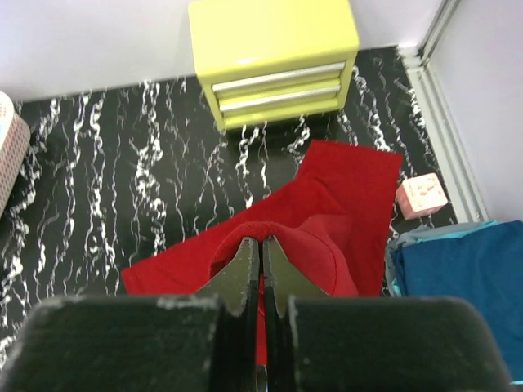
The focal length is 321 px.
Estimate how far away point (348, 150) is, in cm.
65.5
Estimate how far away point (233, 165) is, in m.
0.670
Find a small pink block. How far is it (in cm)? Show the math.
Position in the image: (420, 195)
Edge pixels: (398, 203), (442, 188)
Size in pixels = √((442 - 398)² + (203 - 188)²) = 46 px
Actual size ≈ 7.9 cm
Distance = focal length · actual size / size in pixels = 321 · 7.9 / 46 = 55.1 cm
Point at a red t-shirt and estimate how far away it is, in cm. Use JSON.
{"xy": [343, 197], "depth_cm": 62.2}
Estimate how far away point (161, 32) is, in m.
0.638
